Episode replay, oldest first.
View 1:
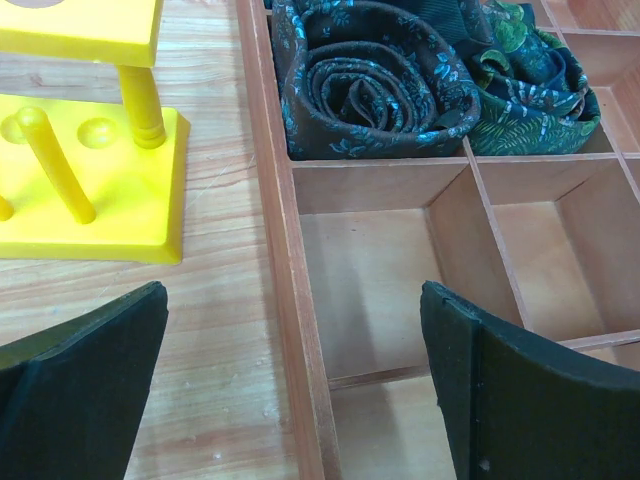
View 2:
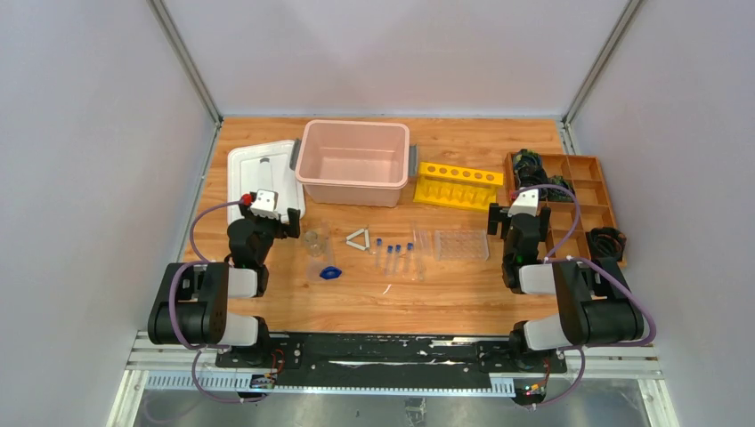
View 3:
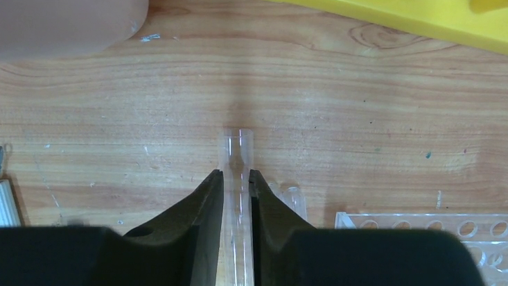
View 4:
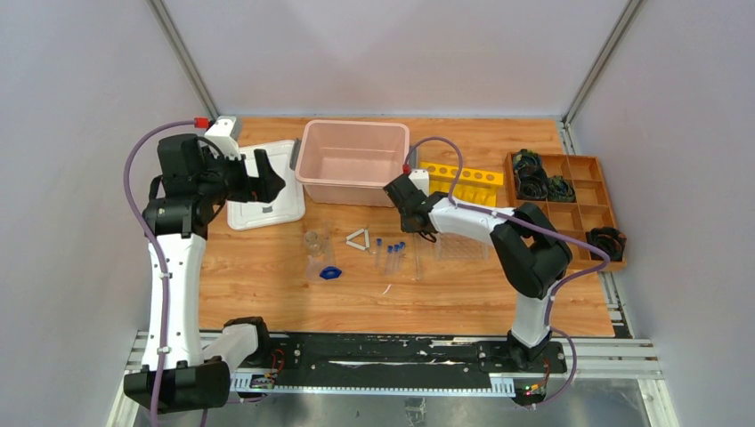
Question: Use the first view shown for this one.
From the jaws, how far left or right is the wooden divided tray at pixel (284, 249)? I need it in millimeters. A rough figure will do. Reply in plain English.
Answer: Estimate: 4 mm left.

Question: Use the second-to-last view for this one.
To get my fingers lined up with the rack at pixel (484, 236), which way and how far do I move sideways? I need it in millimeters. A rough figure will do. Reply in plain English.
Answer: It comes to 147 mm right.

